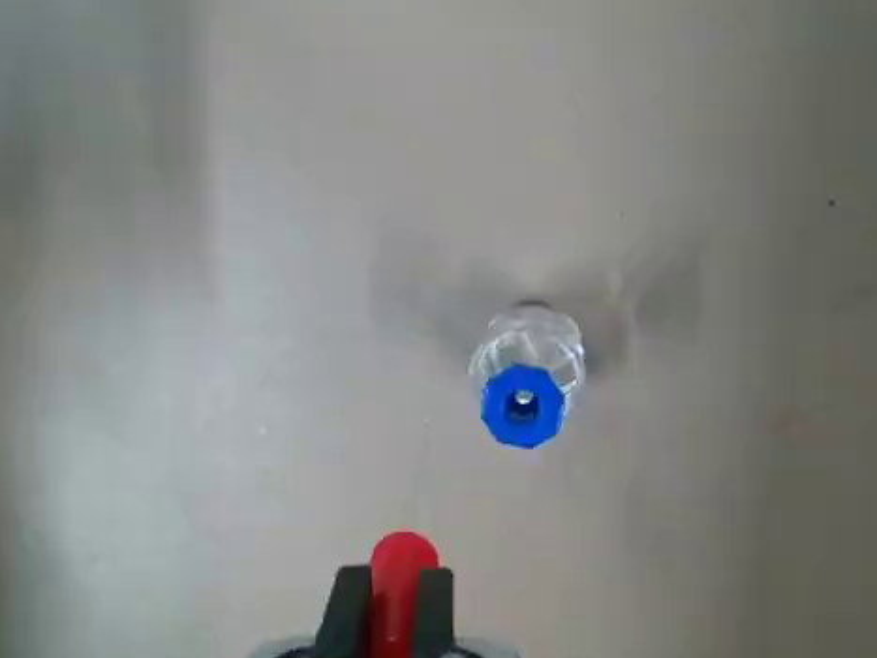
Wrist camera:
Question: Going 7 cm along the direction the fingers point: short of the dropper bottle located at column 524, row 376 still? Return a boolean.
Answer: true

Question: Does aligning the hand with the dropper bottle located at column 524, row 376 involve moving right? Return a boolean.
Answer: true

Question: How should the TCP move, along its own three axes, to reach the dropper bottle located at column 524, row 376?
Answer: right: 4.4 cm, up: 2.5 cm, forward: 15.2 cm

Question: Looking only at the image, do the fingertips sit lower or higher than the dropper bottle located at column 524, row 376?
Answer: lower

